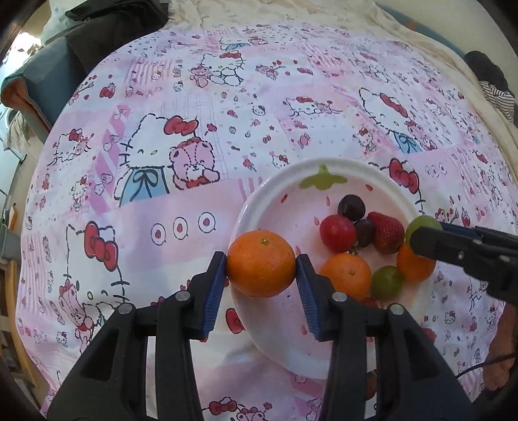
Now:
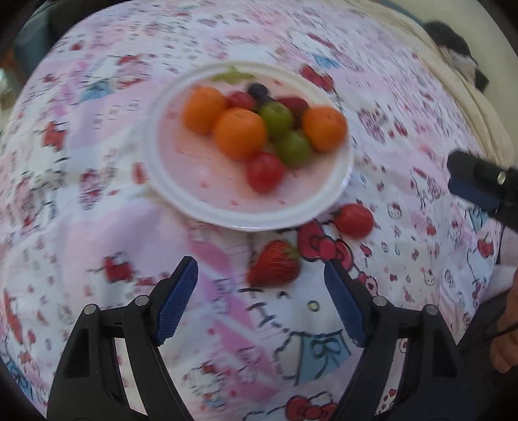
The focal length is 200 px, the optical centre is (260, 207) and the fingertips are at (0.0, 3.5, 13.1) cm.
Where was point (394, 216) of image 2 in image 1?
[448, 322]
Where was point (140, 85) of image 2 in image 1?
[208, 189]
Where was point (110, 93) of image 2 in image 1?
[168, 193]
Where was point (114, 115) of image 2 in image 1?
[180, 233]
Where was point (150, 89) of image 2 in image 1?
[225, 198]
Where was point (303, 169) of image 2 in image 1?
[390, 299]
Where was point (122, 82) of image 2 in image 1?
[183, 179]
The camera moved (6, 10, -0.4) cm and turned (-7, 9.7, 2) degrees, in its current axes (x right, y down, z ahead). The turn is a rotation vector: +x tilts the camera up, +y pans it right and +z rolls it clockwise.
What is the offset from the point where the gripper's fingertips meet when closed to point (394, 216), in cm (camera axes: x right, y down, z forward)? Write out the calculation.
In image 1: (448, 322)
Lens distortion: too large to triangulate
Estimated depth ~ 17.5 cm
Right of the camera ~ 14.0 cm
Down from the camera ~ 0.9 cm
Offset = (right, down, depth) - fingertips = (14.0, 0.9, 17.5) - (0.0, 3.5, 13.1) = (14.0, -2.6, 4.4) cm
Between the fingers? no
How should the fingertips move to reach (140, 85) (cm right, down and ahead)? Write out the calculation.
In image 1: (208, 189)
Lens distortion: too large to triangulate
Estimated depth ~ 15.8 cm
Right of the camera ~ -13.1 cm
Down from the camera ~ -13.3 cm
Offset = (right, down, depth) - fingertips = (-13.1, -13.3, 15.8) - (0.0, 3.5, 13.1) = (-13.1, -16.8, 2.7) cm
Between the fingers? no
